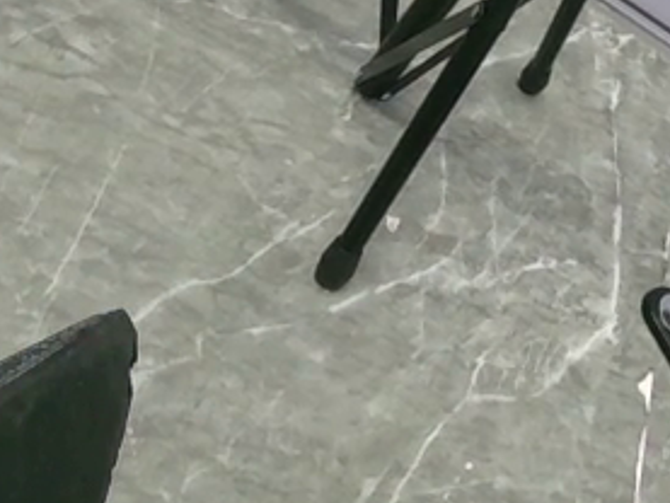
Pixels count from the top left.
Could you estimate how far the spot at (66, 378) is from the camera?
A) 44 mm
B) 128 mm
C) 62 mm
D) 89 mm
B) 128 mm
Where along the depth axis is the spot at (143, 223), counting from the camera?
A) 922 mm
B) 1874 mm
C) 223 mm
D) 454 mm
D) 454 mm
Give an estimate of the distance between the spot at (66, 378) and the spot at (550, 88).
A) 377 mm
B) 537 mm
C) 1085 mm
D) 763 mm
B) 537 mm
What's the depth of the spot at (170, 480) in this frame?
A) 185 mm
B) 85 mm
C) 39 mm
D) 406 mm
D) 406 mm
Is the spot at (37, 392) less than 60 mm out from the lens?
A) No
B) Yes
A) No
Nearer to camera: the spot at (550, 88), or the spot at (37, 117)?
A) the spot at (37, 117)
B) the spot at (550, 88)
A) the spot at (37, 117)
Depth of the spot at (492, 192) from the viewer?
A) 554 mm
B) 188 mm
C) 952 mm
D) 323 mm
A) 554 mm
